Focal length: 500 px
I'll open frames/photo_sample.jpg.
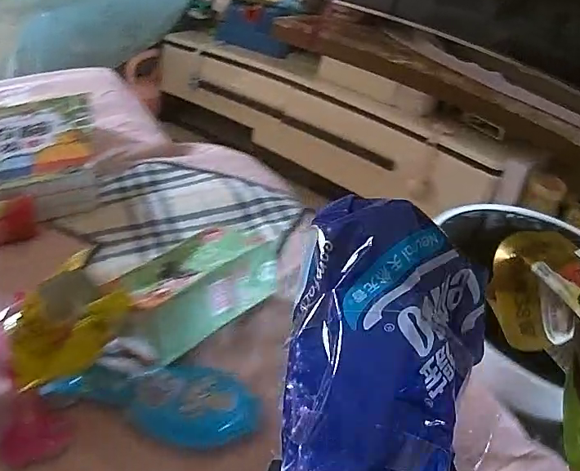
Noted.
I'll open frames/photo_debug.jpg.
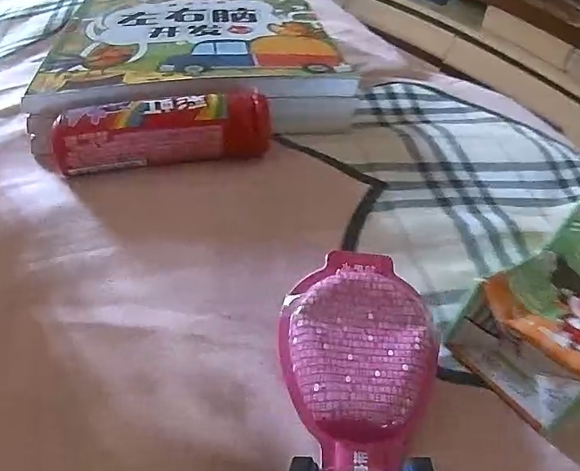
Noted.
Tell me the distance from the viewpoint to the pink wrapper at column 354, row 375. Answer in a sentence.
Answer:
The camera sees the pink wrapper at column 354, row 375 at a depth of 11.4 cm.
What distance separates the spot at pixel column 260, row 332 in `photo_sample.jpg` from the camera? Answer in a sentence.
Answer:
Measured from the camera, the spot at pixel column 260, row 332 in `photo_sample.jpg` is 27.4 cm away.
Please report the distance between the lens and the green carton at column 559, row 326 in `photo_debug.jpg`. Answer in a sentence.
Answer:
The z-distance from the camera to the green carton at column 559, row 326 in `photo_debug.jpg` is 11.8 cm.
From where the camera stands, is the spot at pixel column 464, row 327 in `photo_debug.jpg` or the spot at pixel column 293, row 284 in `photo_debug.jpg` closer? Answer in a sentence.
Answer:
Of the spot at pixel column 464, row 327 in `photo_debug.jpg` and the spot at pixel column 293, row 284 in `photo_debug.jpg`, the shallower in depth is the spot at pixel column 464, row 327 in `photo_debug.jpg`.
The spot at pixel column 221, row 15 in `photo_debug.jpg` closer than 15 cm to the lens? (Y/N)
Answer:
N.
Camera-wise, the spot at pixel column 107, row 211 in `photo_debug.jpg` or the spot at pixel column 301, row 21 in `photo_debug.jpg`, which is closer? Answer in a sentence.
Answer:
Depth-wise, of the spot at pixel column 107, row 211 in `photo_debug.jpg` and the spot at pixel column 301, row 21 in `photo_debug.jpg`, the nearer is the spot at pixel column 107, row 211 in `photo_debug.jpg`.
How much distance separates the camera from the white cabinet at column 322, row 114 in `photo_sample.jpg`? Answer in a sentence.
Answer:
Looking through the camera, the white cabinet at column 322, row 114 in `photo_sample.jpg` is about 128.6 cm away.
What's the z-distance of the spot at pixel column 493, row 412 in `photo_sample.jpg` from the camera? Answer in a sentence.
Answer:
Looking through the camera, the spot at pixel column 493, row 412 in `photo_sample.jpg` is about 23.9 cm away.
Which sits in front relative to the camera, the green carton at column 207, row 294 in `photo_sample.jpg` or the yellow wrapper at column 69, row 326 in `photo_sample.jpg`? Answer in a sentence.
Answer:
When the green carton at column 207, row 294 in `photo_sample.jpg` and the yellow wrapper at column 69, row 326 in `photo_sample.jpg` are compared by distance to the camera, the closer is the yellow wrapper.
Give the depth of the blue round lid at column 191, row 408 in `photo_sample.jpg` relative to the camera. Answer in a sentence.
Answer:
The camera's distance to the blue round lid at column 191, row 408 in `photo_sample.jpg` comes out to 21.4 cm.
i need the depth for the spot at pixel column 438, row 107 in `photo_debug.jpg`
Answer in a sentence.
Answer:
The spot at pixel column 438, row 107 in `photo_debug.jpg` appears at a camera distance of 25.7 cm.
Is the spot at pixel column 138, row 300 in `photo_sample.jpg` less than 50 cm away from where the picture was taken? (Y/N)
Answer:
Y.
